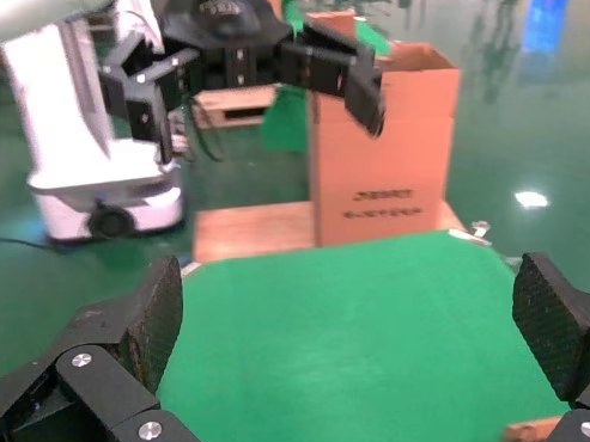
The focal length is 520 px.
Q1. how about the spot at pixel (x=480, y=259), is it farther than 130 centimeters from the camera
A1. No.

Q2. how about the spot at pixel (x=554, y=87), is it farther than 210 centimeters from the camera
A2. Yes.

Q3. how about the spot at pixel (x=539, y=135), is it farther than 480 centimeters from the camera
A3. No.

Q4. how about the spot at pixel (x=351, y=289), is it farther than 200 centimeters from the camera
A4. No.

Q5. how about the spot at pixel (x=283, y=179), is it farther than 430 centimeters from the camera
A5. No.

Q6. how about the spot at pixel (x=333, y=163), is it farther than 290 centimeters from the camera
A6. No.

